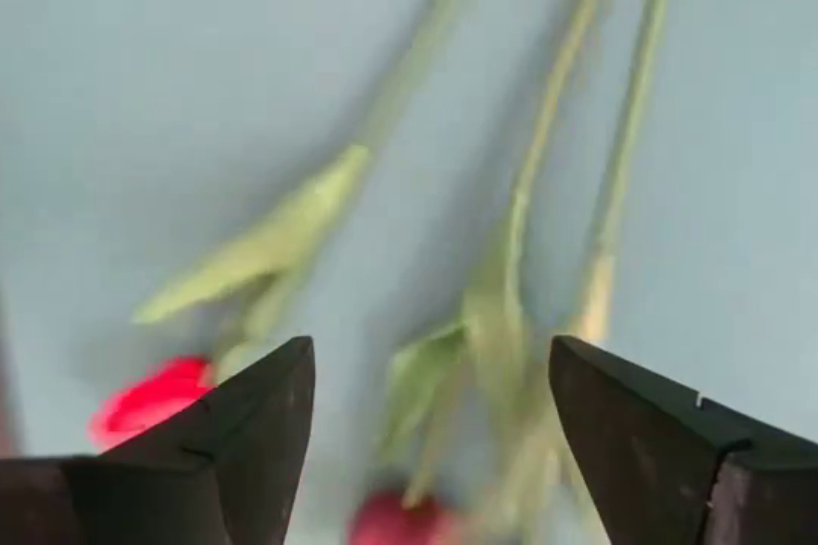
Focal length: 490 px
### Want to know: the red flower at 167,392 or the leaf at 426,361, nearer the gripper tips?
A: the leaf
B: the red flower
A

